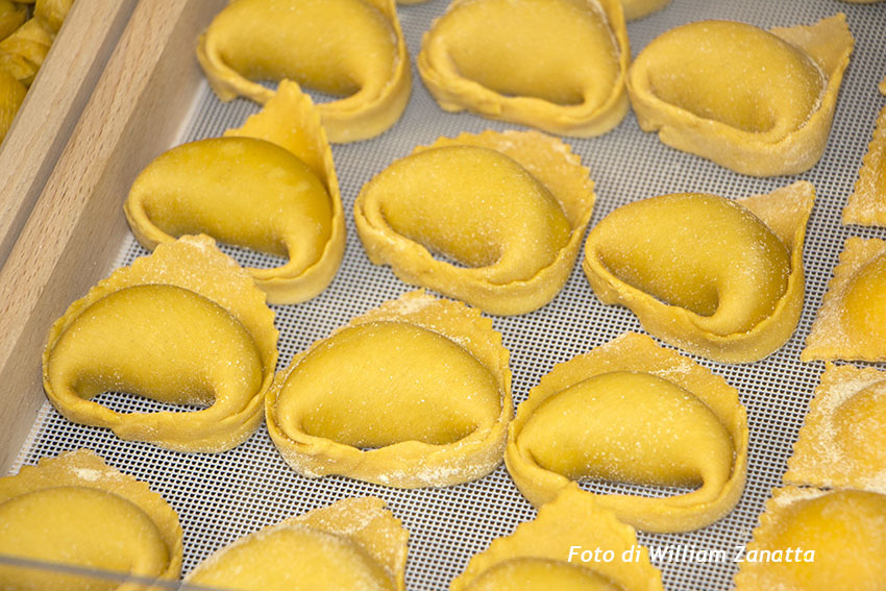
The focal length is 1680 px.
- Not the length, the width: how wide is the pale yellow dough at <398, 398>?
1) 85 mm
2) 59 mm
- 2)
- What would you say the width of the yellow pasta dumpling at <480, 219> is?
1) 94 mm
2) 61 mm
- 2)
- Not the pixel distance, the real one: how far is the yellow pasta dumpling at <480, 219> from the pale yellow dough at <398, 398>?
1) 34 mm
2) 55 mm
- 2)
